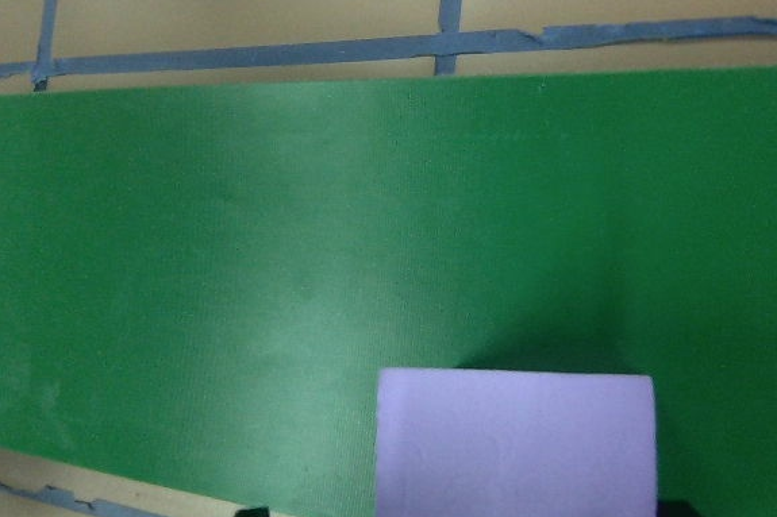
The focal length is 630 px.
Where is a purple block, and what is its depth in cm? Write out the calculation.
Position in the image: (515, 477)
Edge pixels: (377, 491), (655, 495)
Size in pixels = √((655 - 377)² + (495 - 491)²) = 278 px
Real size ≈ 6.2 cm
Distance = focal length × real size / size in pixels = 630 × 6.2 / 278 = 14.1 cm
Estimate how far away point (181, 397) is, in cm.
23.1
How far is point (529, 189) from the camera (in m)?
0.191
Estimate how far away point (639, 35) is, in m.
0.245
